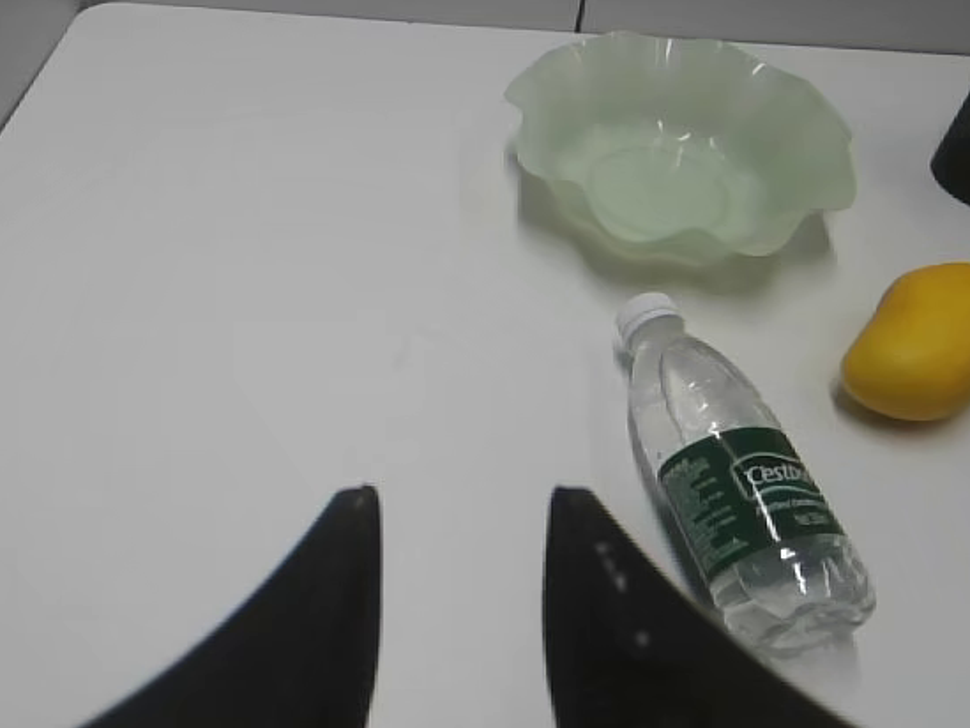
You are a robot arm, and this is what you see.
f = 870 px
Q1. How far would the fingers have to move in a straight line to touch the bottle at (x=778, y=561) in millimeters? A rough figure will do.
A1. approximately 265 millimetres

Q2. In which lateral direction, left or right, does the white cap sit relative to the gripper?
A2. right

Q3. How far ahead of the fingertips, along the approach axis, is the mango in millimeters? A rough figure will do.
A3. approximately 287 millimetres

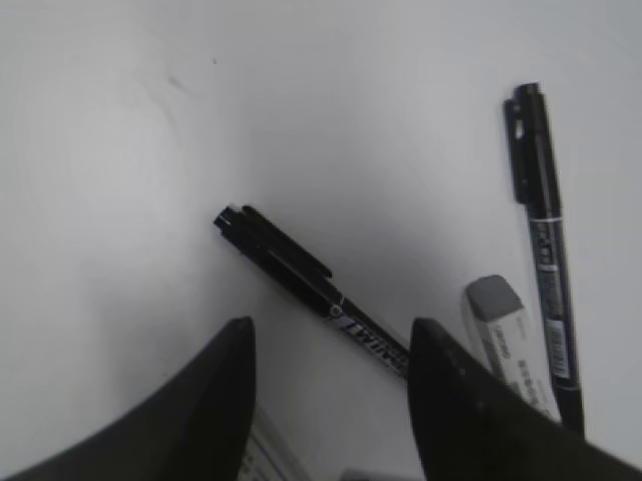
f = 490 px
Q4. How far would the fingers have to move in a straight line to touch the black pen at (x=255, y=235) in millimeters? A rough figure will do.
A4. approximately 59 millimetres

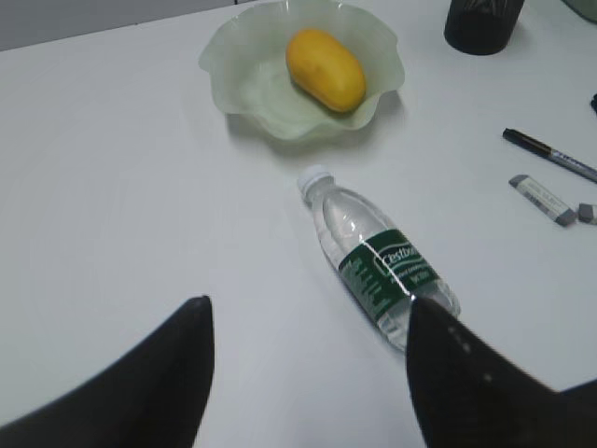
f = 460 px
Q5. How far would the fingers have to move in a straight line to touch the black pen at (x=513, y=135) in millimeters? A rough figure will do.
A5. approximately 416 millimetres

